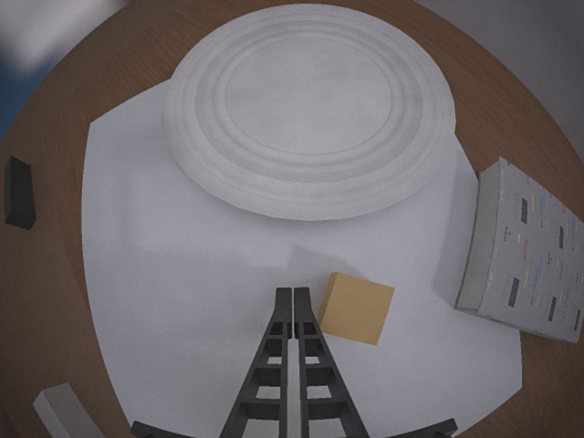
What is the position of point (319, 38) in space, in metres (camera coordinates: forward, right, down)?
(0.207, 0.030, -0.192)

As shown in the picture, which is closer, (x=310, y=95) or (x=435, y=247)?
(x=435, y=247)

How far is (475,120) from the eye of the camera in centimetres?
18.3

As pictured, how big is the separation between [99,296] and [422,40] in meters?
0.448

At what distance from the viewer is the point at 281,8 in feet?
0.667

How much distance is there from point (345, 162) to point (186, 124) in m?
0.129

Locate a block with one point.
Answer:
(354, 308)

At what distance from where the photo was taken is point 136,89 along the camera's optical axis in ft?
0.706

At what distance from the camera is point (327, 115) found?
0.181 m

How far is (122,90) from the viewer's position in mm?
218

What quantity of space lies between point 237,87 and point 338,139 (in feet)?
0.346

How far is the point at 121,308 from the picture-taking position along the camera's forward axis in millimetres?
157

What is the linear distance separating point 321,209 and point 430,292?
0.101m

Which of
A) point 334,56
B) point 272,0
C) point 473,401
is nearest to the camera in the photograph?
point 473,401

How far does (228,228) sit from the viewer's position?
0.168 m

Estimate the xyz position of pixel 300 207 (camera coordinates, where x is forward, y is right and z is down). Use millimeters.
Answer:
(147, 5, -7)

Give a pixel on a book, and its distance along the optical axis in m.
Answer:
[524, 257], 0.119 m

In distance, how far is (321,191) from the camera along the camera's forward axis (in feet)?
0.506

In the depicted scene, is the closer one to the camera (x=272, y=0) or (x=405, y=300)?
(x=405, y=300)

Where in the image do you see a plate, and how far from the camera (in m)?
(308, 113), 0.183 m
